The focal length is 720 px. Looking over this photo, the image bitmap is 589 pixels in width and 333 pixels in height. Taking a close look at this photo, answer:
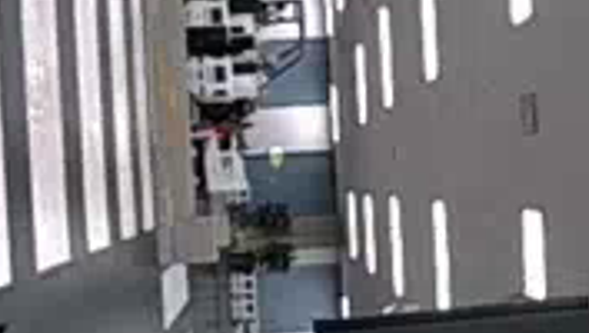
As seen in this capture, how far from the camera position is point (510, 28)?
4.592m

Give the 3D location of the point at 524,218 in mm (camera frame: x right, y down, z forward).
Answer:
(1430, 325, 4499)

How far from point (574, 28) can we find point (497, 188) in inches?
61.39

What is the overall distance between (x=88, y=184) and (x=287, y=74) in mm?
8206

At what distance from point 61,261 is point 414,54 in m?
4.674

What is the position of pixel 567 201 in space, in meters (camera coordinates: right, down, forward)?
(1.462, 0.190, 3.871)

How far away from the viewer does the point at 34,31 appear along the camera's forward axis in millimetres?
3461

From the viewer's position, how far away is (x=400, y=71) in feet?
25.874

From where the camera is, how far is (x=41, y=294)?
3.168 meters

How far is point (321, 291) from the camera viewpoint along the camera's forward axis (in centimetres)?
1236.8

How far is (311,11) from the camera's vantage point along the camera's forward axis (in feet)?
39.091

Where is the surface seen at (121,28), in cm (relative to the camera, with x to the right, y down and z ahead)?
(-133.9, -106.4, 559.1)

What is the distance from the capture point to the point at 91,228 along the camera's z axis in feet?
13.632

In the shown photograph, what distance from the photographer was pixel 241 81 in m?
9.515

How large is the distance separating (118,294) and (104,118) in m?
1.163

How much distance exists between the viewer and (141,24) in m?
6.521
